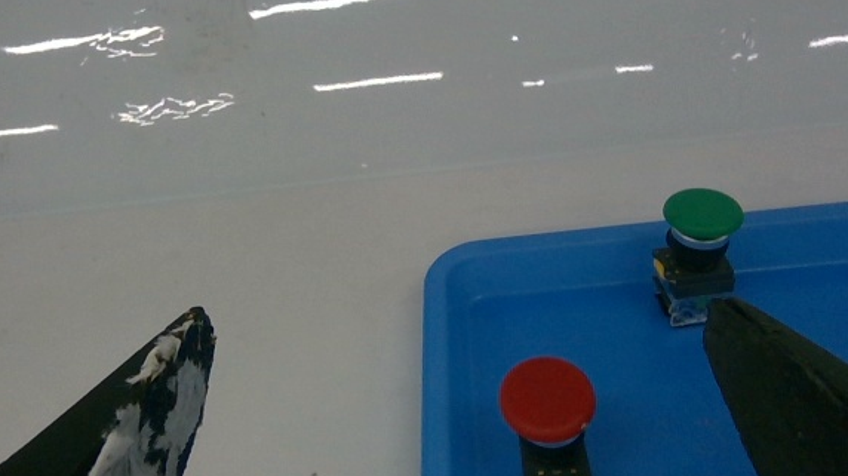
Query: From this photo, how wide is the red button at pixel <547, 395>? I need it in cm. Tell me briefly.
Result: I'd say 3.7 centimetres.
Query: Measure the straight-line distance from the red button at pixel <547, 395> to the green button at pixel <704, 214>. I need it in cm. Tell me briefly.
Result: I get 13.9 centimetres.
